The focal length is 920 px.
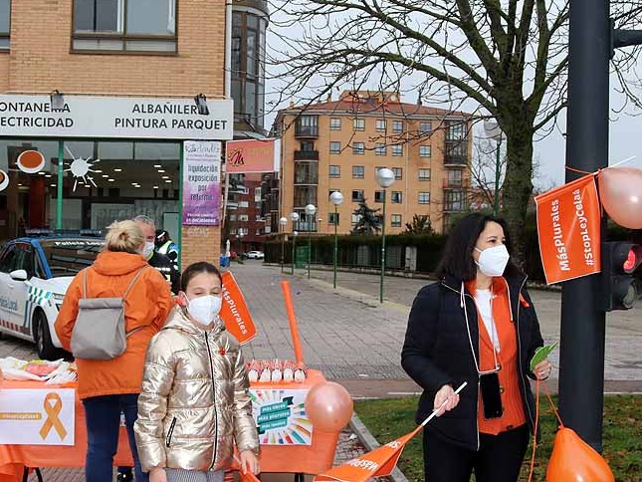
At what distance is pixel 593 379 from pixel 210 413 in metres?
1.89

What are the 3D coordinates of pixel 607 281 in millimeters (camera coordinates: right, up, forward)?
(1366, -193, 4423)

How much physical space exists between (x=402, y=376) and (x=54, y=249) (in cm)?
538

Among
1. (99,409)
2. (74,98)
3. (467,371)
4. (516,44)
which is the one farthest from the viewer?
(74,98)

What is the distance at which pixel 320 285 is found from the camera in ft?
122

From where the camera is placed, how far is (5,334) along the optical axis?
15.0m

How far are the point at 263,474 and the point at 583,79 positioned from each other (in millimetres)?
3207

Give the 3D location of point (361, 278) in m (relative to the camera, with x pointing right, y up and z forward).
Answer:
(2.17, -2.00, 49.06)

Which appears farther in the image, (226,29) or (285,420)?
(226,29)

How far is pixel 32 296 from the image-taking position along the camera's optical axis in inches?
513

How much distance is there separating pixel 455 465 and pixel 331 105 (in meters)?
8.29

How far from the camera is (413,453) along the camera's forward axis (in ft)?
24.1

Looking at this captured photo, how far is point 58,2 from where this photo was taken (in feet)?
61.8

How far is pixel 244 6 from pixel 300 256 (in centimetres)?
2949

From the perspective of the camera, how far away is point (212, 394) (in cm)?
406

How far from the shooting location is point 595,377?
454 centimetres

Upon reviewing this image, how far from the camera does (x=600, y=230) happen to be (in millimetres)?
4456

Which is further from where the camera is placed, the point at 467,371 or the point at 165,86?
the point at 165,86

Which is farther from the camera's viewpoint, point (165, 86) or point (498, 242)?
point (165, 86)

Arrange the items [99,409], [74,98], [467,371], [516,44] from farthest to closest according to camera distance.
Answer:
[74,98], [516,44], [99,409], [467,371]

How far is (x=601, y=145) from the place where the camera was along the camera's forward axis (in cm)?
458

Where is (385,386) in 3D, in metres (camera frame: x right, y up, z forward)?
(0.79, -1.79, 11.28)

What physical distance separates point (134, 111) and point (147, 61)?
1087mm
